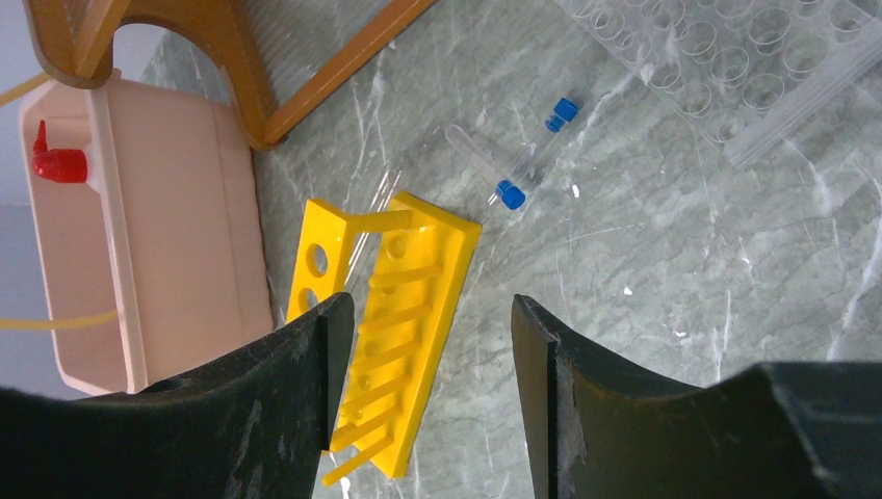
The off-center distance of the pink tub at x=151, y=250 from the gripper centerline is 0.242 metres left.
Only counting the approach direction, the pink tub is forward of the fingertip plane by 0.154 metres.
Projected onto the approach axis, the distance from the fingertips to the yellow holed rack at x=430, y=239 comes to 0.135 metres.
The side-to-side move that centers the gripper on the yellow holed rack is 0.009 metres left.
